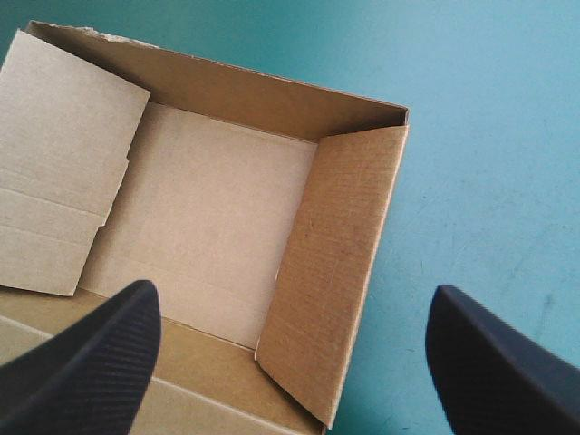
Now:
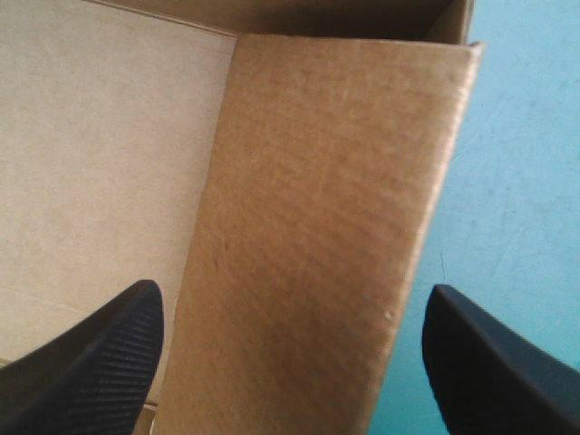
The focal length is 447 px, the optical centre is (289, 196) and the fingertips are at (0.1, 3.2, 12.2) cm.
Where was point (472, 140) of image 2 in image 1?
[433, 198]
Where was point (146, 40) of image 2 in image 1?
[270, 145]
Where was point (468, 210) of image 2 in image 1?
[433, 235]
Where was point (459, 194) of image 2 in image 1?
[428, 226]
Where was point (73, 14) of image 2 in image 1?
[236, 132]
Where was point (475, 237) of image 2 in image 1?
[438, 250]
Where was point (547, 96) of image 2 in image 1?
[470, 177]
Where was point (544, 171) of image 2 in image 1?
[473, 215]
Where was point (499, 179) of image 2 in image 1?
[449, 219]
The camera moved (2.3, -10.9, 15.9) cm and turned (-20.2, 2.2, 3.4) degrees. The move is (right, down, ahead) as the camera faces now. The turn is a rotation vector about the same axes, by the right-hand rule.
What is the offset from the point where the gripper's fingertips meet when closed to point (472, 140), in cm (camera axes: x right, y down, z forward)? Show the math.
In image 1: (433, 198)
Lens distortion: small
Without the rotation = (433, 198) rotated by (20.2, -2.2, -3.4) degrees = (418, 26)
Disparity in y = 26 - 140 = -114 px
Pixels from centre = 26 - 196 = -170 px
Depth = (focal length × move down - pixels from centre × move ahead) / disparity = (447 × (-10.9) - (-170) × 15.9) / (-114) = (-4872.3 - (-2703)) / (-114) = -2169.3 / (-114) = 19.0 cm
Right of the camera = (x - centre x) × depth / focal length = (472 - 289) × 19.0 / 447 = 7.8 cm
Down from the camera = (y - centre y) × depth / focal length = (140 - 196) × 19.0 / 447 = -2.4 cm
From the fingertips = (right, down, depth) - fingertips = (7.8, -2.4, 19.0) - (0.1, 3.2, 12.2) = (7.7, -5.6, 6.8) cm
If I closed now, would that point be between the fingertips? no
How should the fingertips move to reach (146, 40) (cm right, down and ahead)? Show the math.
In image 1: (270, 145)
Lens distortion: small
Without the rotation = (270, 145) rotated by (20.2, -2.2, -3.4) degrees = (241, -27)
Disparity in x = 241 - 146 = 95 px
Pixels from centre = 241 - 289 = -48 px
Depth = (focal length × move right - pixels from centre × move ahead) / disparity = (447 × 2.3 - (-48) × 15.9) / 95 = (1028.1 - (-763.2)) / 95 = 1791.3 / 95 = 18.9 cm
Right of the camera = (x - centre x) × depth / focal length = (146 - 289) × 18.9 / 447 = -6.0 cm
Down from the camera = (y - centre y) × depth / focal length = (40 - 196) × 18.9 / 447 = -6.6 cm
From the fingertips = (right, down, depth) - fingertips = (-6.0, -6.6, 18.9) - (0.1, 3.2, 12.2) = (-6.1, -9.8, 6.7) cm
If I closed now, would that point be between the fingertips? no
